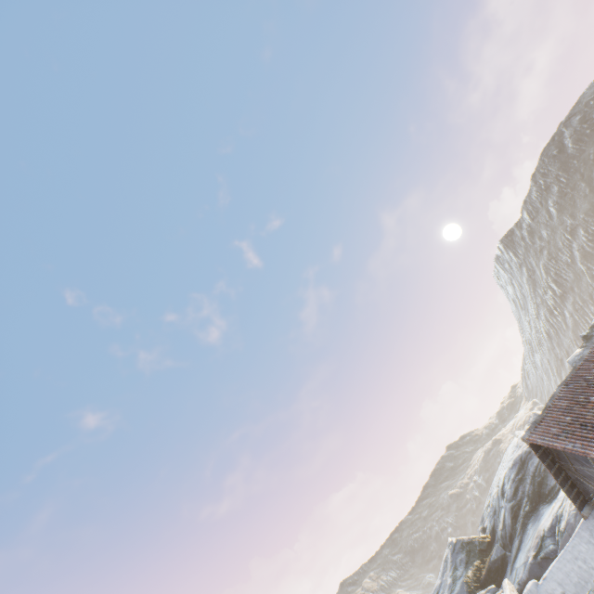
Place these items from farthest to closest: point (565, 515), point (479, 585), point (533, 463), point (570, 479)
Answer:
point (533, 463), point (479, 585), point (565, 515), point (570, 479)

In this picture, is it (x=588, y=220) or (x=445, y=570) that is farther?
(x=588, y=220)

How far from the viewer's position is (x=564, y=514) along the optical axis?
1688 cm

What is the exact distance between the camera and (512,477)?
2595 cm

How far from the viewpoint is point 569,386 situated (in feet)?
45.5

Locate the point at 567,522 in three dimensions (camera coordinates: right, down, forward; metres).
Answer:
(14.26, 11.86, 15.66)

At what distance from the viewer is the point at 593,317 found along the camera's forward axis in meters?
75.4

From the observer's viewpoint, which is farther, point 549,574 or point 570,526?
point 570,526

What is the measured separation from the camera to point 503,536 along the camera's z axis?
24344 millimetres

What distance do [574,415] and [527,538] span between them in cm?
1672

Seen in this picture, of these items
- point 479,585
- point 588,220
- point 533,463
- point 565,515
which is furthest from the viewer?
point 588,220

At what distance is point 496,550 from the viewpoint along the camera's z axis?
23703 millimetres

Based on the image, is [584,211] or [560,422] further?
[584,211]

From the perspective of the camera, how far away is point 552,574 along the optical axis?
12.5m

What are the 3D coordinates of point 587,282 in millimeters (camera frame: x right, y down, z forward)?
(75378, -3739, 77188)

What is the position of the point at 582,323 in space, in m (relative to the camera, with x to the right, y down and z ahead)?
(76.03, 7.05, 79.12)

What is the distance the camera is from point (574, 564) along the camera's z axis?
41.0ft

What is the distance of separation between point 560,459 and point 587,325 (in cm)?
9068

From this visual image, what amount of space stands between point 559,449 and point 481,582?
1888cm

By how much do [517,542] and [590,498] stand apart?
14487 millimetres

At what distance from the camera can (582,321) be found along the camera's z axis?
79125mm

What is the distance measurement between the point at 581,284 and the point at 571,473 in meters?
92.7

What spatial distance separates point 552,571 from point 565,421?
21.1 ft
